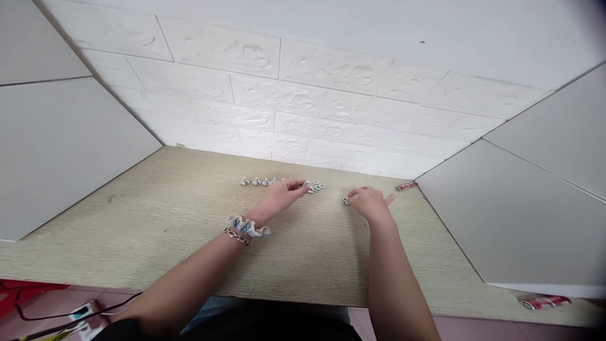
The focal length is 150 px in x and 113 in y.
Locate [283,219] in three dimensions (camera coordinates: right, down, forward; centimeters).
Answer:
(-3.1, 14.0, 33.6)

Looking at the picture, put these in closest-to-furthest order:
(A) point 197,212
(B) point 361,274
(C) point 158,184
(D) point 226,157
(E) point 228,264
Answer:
(E) point 228,264
(B) point 361,274
(A) point 197,212
(C) point 158,184
(D) point 226,157

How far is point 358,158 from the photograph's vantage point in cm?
47.4

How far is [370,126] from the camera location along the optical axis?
371 mm

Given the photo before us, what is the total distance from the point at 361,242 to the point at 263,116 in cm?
44.3

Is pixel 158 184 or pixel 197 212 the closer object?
pixel 197 212

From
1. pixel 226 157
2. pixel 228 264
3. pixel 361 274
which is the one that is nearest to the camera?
pixel 228 264

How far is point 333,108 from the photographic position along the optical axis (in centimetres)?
33.9

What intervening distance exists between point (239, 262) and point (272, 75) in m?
0.457

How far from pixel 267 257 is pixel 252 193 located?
183mm

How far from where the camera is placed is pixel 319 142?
0.429 metres

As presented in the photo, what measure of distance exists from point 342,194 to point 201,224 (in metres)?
0.353

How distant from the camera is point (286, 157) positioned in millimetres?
494

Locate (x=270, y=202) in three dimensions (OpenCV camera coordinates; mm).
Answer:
(-45, 67, 252)

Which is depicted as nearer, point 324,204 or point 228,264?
point 228,264

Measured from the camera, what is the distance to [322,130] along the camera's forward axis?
1.287ft

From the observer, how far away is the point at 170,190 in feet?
1.188

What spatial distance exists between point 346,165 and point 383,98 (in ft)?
0.854

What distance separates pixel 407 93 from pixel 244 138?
1.341 ft

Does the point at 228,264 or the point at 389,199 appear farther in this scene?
the point at 389,199

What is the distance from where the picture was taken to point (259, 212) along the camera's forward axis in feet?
0.790

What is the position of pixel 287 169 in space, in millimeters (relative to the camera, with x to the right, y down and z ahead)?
(-33, -11, 490)

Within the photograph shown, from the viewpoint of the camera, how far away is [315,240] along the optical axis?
31.2 centimetres
